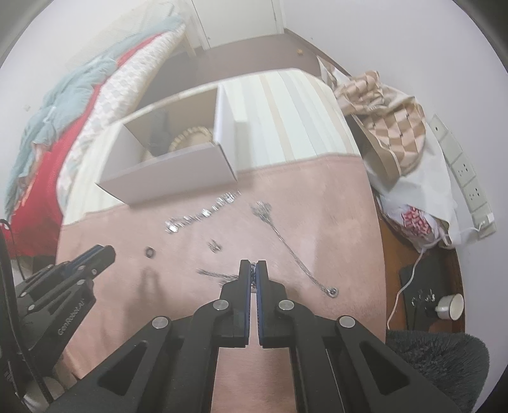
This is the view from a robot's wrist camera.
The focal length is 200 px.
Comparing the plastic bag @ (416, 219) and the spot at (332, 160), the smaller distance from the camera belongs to the spot at (332, 160).
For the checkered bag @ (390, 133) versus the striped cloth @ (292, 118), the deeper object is the checkered bag.
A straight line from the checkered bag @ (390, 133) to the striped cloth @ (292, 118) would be 0.482m long.
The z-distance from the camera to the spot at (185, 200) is 0.239m.
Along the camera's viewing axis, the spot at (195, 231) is 0.220m out.
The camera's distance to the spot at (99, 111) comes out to 0.439m.
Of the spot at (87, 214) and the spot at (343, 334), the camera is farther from the spot at (87, 214).
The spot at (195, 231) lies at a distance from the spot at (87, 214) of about 0.256m.
